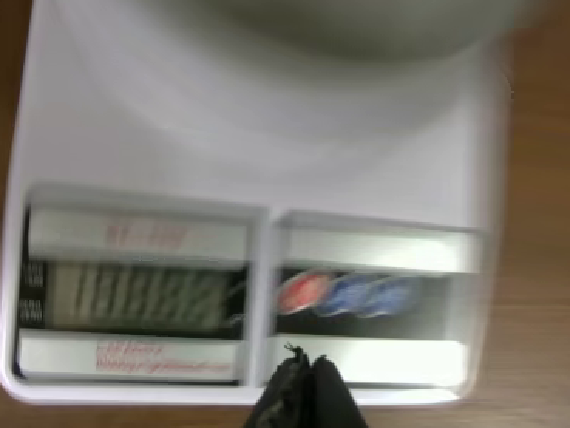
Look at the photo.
Prompt: Could you work out the distance between pixel (314, 238) and pixel (507, 394), in inches? Leave out the unit.
Response: 4.2

Prompt: Which is nearest the camera out of pixel (507, 394) and pixel (53, 139)?
Response: pixel (53, 139)

Prompt: distance from camera to pixel (314, 238), in inches? Leave out the unit.
Response: 6.6

Prompt: How far back from the lens is pixel (110, 408), in inches? Leave out the unit.
Response: 6.8

